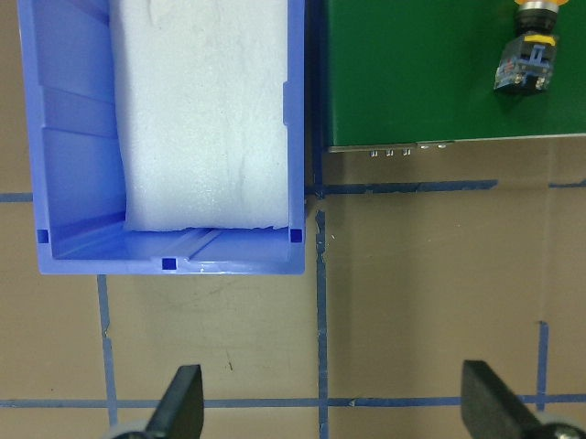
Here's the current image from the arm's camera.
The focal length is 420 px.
**Suppose you drive the end effector forward by 10 centimetres. Would you still come up short of the blue bin at (76,162)? Write 1 for yes and 0 for no.**
1

**Up or down from the gripper's aim in the wrist cam: how far to the blue bin at (76,162)?**
Up 8.4 centimetres.

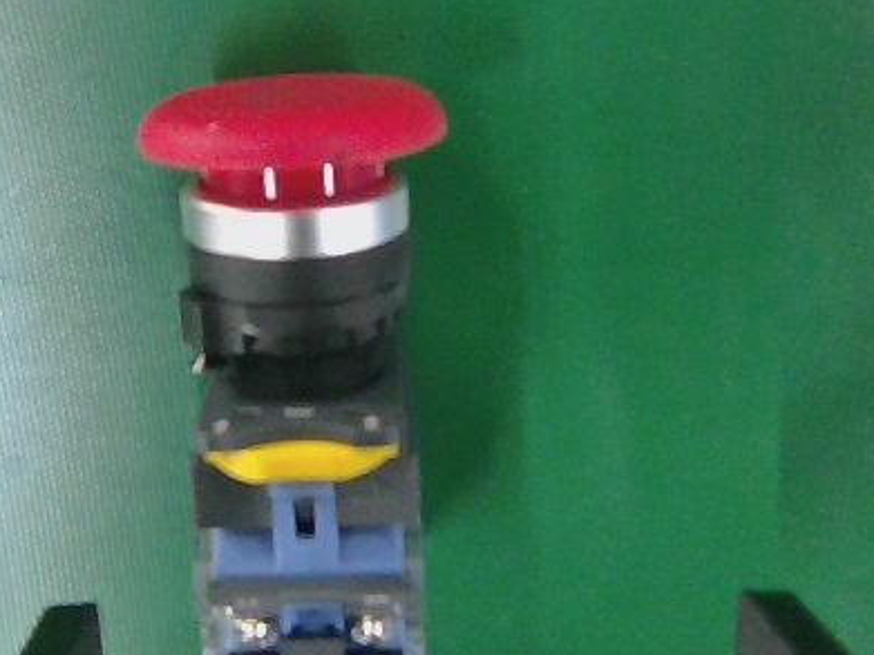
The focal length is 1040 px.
**Up or down from the gripper's aim in the wrist cam: how far to the red-capped button at (302,137)?**
Up 7.4 centimetres.

